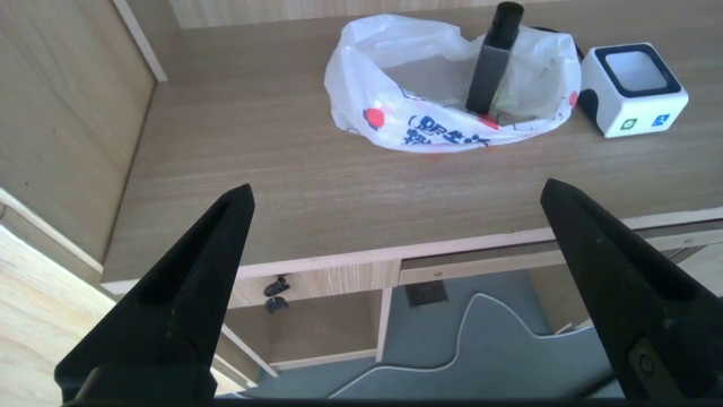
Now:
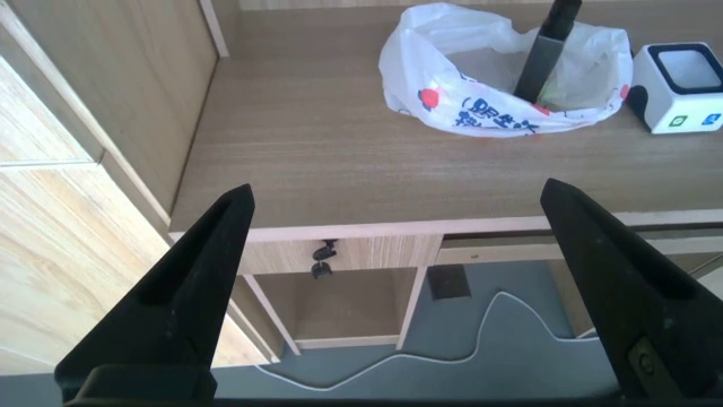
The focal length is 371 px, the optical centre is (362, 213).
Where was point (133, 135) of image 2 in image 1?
[45, 184]
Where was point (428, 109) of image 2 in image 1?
[375, 128]
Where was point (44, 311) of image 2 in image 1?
out of view
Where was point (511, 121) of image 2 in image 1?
[460, 137]
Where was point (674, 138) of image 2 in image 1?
[627, 141]
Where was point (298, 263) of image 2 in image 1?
[254, 297]
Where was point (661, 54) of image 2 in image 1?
[608, 57]
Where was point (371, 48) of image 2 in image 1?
[318, 62]
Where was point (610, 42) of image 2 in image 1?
[557, 47]
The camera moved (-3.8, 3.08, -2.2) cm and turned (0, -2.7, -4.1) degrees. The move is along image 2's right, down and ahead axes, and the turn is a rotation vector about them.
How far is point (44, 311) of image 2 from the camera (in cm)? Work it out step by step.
In image 1: out of view, so can't triangulate
Estimated depth ≈ 58.0 cm
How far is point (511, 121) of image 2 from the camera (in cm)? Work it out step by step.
In image 1: (460, 137)
Lens distortion: small
Corrected for the turn = (460, 137) rotated by (0, 2.7, 4.1) degrees = (484, 144)
Disparity in x = 484 − 511 = -27 px
Pixels from centre = 484 − 362 = 122 px
Depth = (focal length × move right − pixels from centre × move ahead) ÷ disparity = (371 × (-3.8) − 122 × (-2.2)) ÷ (-27) = (-1409.8 − (-268.4)) ÷ (-27) = -1141.4 ÷ (-27) = 42.3 cm
